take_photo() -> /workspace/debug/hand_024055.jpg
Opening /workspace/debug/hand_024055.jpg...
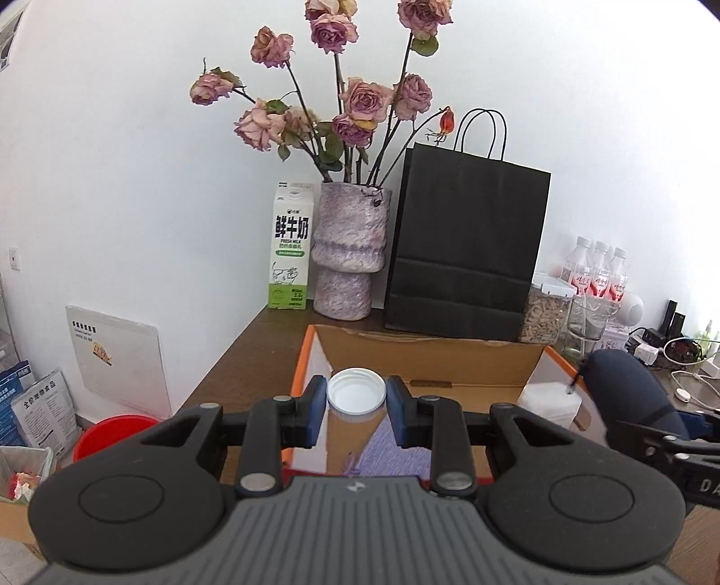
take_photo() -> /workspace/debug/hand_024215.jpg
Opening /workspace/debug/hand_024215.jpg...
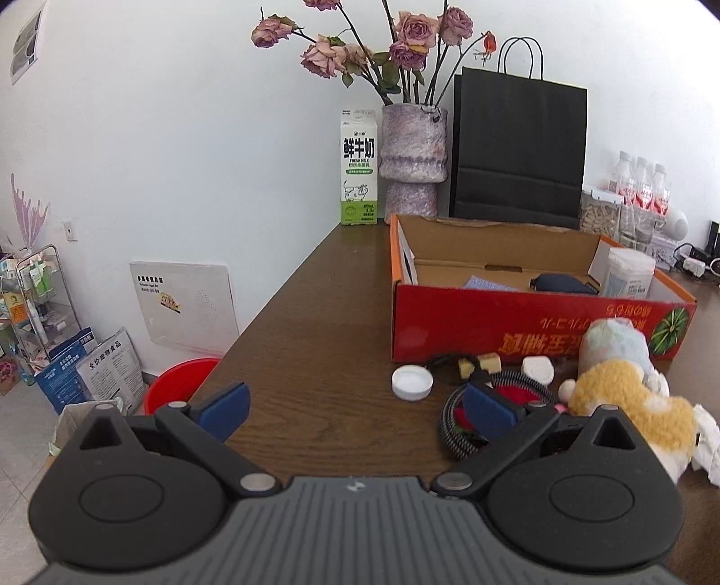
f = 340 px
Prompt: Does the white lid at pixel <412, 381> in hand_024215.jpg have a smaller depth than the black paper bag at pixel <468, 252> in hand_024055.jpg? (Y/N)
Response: Y

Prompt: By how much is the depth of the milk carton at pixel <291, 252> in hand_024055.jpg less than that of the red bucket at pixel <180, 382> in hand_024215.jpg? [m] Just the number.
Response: 0.347

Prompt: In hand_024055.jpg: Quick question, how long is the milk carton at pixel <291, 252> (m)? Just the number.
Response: 0.233

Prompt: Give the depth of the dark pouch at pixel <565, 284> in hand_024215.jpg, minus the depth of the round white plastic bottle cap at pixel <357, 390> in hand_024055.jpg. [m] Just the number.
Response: 0.182

